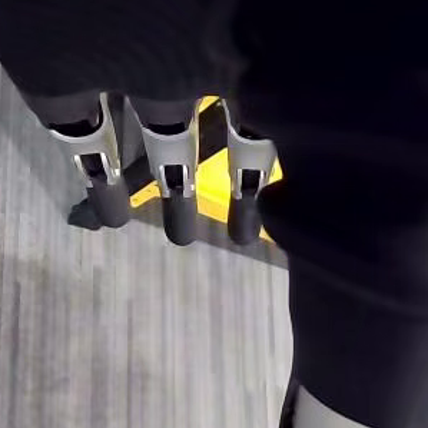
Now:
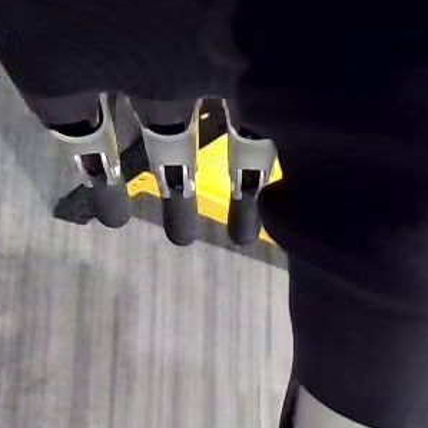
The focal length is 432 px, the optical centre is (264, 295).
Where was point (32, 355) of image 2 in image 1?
[54, 356]
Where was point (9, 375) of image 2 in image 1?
[33, 376]
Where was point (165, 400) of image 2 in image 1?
[178, 396]
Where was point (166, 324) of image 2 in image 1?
[177, 323]
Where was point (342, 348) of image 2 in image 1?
on the gripper
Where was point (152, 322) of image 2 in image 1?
[164, 322]
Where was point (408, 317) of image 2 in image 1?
on the gripper
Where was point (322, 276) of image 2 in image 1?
on the gripper
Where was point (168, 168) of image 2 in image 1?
on the gripper
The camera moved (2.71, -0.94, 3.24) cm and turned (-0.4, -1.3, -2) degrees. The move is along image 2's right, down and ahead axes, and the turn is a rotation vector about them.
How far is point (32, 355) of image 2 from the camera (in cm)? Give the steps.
In image 1: (54, 356)
Lens distortion: small
Corrected for the turn = (54, 356) rotated by (0.4, 1.3, 2) degrees = (64, 345)
Shift in x = 64 - 32 = 32 px
Pixels from centre = 64 - 264 = -200 px
Depth = (focal length * move right - pixels from centre * move ahead) / shift = (432 * 2.71 - (-200) * 3.24) / 32 = (1170.72 - (-648)) / 32 = 1818.72 / 32 = 56.8 cm
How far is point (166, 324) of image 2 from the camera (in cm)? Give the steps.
In image 1: (177, 323)
Lens distortion: small
Corrected for the turn = (177, 323) rotated by (0.4, 1.3, 2) degrees = (186, 317)
Shift in x = 186 - 166 = 20 px
Pixels from centre = 186 - 264 = -78 px
Depth = (focal length * move right - pixels from centre * move ahead) / shift = (432 * 2.71 - (-78) * 3.24) / 20 = (1170.72 - (-252.72)) / 20 = 1423.44 / 20 = 71.2 cm
